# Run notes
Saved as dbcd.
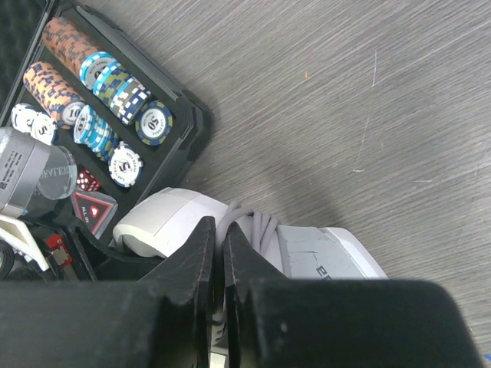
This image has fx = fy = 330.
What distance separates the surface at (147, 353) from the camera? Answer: Maybe 34 mm.
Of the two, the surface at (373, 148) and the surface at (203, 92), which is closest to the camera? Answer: The closer one is the surface at (373, 148).
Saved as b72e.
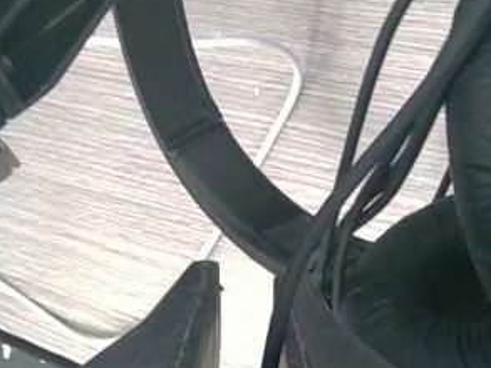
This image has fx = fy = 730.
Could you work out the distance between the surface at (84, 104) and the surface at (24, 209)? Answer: Somewhere around 78 mm.
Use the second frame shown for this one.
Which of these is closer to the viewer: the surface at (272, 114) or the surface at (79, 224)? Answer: The surface at (272, 114) is closest.
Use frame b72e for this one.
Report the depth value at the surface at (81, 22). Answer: I'd estimate 187 mm.
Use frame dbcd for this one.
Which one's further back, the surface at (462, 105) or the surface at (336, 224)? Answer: I think the surface at (336, 224).
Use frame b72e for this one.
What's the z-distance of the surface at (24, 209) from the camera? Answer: Looks like 415 mm.
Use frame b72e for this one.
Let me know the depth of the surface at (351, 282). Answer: 160 mm or so.
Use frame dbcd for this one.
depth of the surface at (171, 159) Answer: It's 289 mm away.
